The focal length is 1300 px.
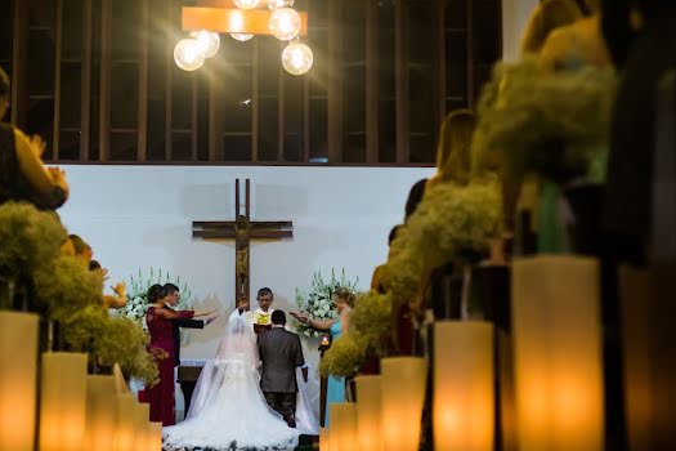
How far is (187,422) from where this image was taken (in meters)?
10.9

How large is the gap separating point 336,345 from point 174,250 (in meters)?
6.77

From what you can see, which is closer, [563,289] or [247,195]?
[563,289]

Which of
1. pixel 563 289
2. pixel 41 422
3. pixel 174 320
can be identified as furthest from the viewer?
pixel 174 320

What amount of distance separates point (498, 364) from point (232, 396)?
7687mm

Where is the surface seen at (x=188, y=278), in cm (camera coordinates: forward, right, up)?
(1312, -151, -54)

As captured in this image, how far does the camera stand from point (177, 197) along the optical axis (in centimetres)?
1329

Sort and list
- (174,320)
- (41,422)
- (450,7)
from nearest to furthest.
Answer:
(41,422), (174,320), (450,7)

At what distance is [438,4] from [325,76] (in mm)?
1410

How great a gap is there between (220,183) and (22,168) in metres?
8.41

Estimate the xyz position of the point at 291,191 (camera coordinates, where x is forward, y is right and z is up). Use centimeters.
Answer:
(1342, -48, 35)

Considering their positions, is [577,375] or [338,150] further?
[338,150]

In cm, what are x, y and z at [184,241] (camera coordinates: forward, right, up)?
(1323, -156, -17)

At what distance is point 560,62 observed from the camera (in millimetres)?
3420

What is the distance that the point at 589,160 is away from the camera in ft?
10.2

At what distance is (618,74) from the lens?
2.96 m

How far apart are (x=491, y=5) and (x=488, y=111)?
36.1ft

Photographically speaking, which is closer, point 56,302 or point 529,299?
point 529,299

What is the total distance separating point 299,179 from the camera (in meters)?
13.5

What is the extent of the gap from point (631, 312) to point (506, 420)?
97cm

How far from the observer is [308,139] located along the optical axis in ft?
44.8

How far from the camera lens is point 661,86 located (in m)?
2.39

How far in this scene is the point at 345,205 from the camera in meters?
13.4
